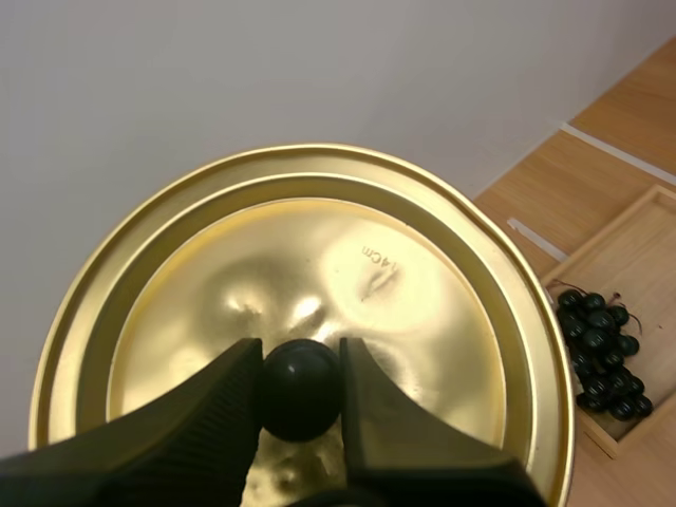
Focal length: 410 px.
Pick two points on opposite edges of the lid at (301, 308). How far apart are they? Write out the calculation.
Actual size ≈ 16.2 cm
Edge pixels: (73, 284), (559, 337)
Size in the image = √((559 - 73)² + (337 - 284)²) = 489 px
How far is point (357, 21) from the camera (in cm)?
28.7
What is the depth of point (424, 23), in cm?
31.6
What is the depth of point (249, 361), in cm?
11.1
